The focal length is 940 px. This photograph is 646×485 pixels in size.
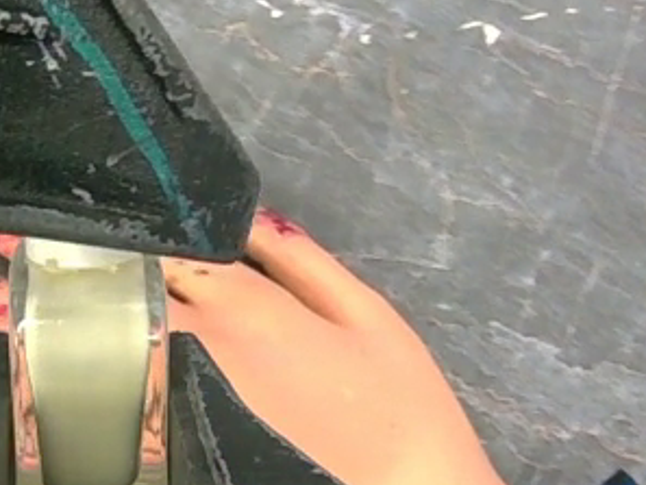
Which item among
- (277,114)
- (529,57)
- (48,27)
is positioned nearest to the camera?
(48,27)

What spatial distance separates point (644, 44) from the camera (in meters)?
0.346

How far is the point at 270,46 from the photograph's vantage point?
1.058 ft

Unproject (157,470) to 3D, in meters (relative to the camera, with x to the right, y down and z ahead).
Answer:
(-0.022, 0.030, 0.121)

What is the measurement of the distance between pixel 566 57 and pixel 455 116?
0.150 ft

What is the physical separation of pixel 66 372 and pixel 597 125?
25.3 cm

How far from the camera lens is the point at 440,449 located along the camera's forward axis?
0.783 ft

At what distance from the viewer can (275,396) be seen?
0.770ft

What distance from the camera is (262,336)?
0.797ft

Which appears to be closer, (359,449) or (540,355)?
(359,449)

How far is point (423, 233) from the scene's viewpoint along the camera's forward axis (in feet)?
0.994

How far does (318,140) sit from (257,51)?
39mm

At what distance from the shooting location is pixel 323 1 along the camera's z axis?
33.3cm

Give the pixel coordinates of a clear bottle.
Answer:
(83, 377)

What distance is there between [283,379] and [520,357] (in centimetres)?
8.5

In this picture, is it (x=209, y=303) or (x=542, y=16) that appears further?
(x=542, y=16)

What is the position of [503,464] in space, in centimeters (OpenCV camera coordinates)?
(4.8, 6.2, 27.8)

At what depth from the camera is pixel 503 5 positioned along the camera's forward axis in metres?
0.343
